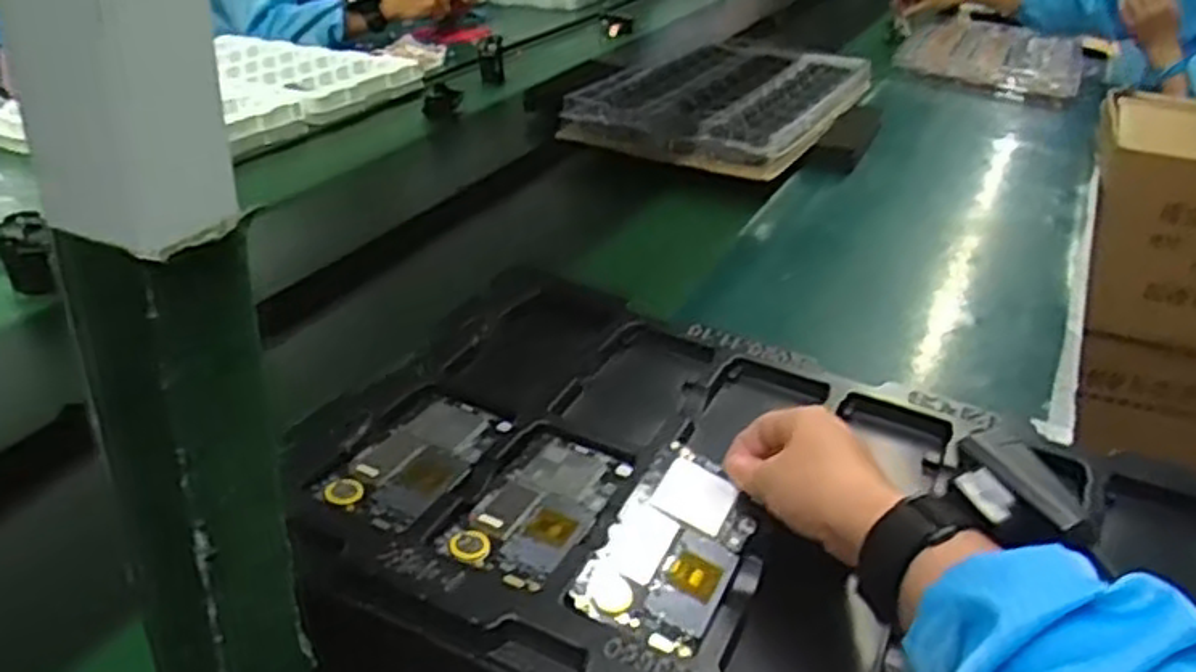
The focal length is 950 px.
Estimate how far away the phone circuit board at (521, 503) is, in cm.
54.2
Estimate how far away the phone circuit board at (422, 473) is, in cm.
56.6
